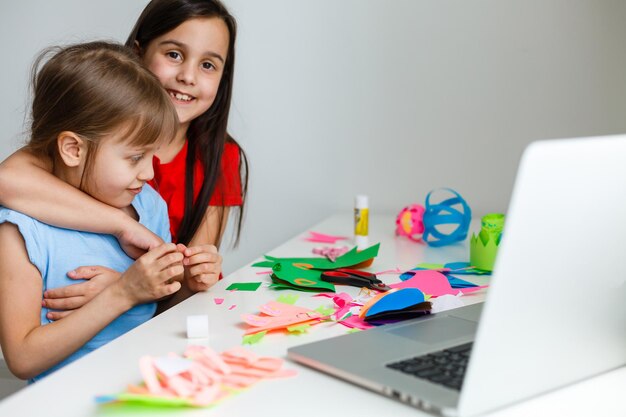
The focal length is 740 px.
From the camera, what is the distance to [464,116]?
2113mm

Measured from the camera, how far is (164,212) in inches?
56.7

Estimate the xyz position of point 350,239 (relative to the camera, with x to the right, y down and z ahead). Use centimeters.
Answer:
(9, 7, 173)

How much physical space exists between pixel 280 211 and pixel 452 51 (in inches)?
28.1

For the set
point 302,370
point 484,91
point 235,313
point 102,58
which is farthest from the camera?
point 484,91

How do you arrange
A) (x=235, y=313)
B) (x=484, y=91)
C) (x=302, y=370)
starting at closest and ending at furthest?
(x=302, y=370), (x=235, y=313), (x=484, y=91)

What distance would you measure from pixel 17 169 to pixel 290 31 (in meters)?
1.24

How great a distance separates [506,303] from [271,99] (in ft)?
5.74

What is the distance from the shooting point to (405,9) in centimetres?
213

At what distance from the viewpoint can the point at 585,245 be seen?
670 mm

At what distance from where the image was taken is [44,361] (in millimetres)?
1063

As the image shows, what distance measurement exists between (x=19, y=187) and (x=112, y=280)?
0.21m

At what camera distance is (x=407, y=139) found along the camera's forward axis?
7.14ft

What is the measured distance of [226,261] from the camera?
7.93 ft

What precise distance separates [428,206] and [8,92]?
1.48 meters

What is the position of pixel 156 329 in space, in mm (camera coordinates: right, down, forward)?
(-198, 153, 939)

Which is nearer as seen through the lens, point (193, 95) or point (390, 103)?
point (193, 95)

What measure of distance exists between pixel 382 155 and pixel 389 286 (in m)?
1.04

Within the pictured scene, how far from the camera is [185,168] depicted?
1.72 m

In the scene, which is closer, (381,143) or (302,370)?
(302,370)

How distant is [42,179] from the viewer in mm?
1168

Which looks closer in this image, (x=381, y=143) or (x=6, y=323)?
(x=6, y=323)

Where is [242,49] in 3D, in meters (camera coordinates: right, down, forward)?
(-0.22, -0.49, 2.28)
